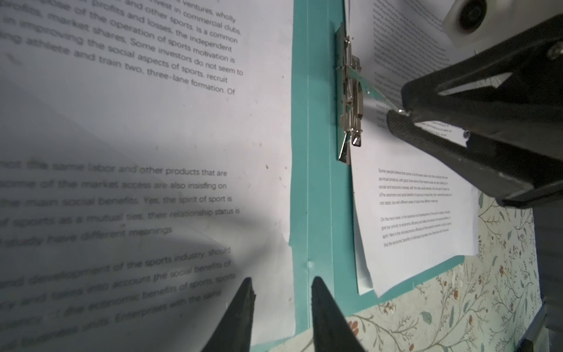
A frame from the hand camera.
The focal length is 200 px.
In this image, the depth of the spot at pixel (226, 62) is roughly 4 inches.
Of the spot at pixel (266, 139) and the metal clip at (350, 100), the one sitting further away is the metal clip at (350, 100).
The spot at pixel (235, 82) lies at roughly 4 inches from the camera.
